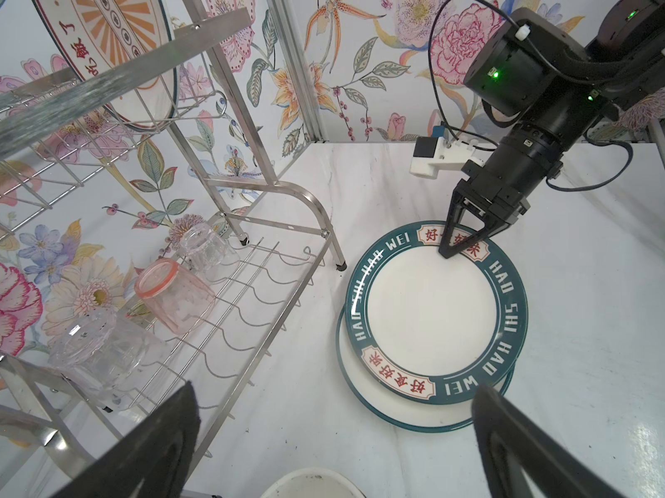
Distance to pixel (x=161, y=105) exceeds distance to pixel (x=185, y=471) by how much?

roughly 17.8 cm

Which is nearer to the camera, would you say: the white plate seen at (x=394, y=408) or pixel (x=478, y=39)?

the white plate seen at (x=394, y=408)

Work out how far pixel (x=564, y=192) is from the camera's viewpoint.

roughly 44.2 cm

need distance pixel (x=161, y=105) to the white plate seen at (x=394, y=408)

roughly 36.2 cm

